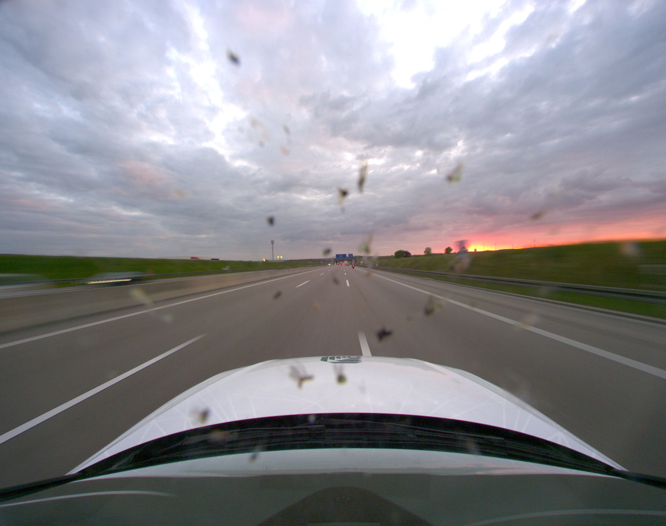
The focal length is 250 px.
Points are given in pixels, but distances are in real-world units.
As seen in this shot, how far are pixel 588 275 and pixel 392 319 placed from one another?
1049cm

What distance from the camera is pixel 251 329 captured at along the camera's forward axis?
19.5 feet

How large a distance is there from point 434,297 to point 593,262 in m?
7.42

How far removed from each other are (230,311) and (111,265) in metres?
38.3

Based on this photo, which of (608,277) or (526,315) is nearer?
(526,315)

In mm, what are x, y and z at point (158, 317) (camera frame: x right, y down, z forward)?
(-5342, 1648, 7421)

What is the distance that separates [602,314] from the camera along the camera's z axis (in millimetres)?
6949

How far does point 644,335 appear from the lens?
4.95 meters

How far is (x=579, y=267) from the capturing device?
11.6 m

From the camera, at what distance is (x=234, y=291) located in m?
14.6

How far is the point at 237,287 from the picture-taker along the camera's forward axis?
57.2ft

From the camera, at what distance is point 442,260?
29.8m

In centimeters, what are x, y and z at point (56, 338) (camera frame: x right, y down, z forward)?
(-602, 163, 535)

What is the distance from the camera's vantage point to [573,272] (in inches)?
458

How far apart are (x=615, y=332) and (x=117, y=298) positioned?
46.6ft

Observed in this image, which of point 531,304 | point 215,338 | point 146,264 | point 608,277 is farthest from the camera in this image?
point 146,264

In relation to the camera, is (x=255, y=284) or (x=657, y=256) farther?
(x=255, y=284)

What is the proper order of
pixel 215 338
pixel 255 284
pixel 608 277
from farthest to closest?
pixel 255 284
pixel 608 277
pixel 215 338

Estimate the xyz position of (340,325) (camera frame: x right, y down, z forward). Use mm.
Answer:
(75, 1561, 6118)

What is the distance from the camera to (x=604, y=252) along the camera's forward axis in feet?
36.8

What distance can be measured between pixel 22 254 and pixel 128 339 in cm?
3669

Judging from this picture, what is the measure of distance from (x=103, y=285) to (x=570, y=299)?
1700 centimetres

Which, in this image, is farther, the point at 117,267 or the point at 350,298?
the point at 117,267
